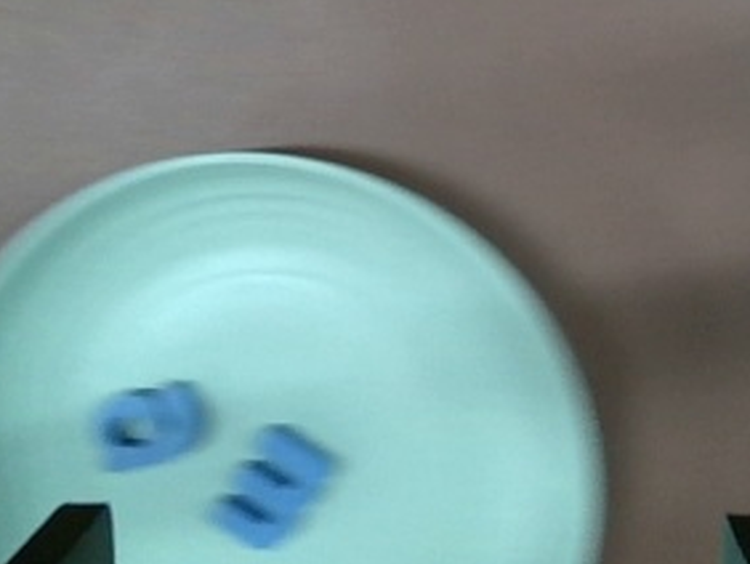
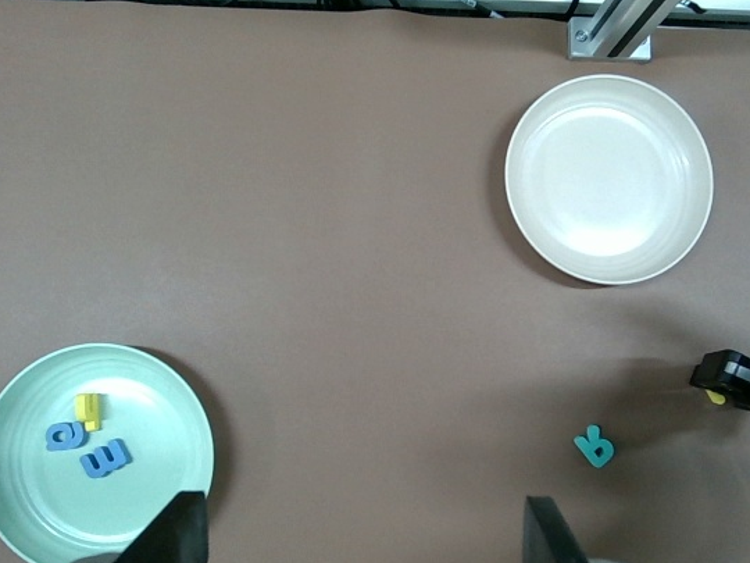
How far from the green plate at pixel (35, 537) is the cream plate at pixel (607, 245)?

57.8 cm

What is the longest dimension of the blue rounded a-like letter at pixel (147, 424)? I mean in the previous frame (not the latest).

3.4 cm

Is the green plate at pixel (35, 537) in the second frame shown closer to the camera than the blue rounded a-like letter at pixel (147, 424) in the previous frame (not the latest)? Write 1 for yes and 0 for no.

0

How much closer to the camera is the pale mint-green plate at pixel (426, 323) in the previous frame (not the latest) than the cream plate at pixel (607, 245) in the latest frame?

20.3 cm

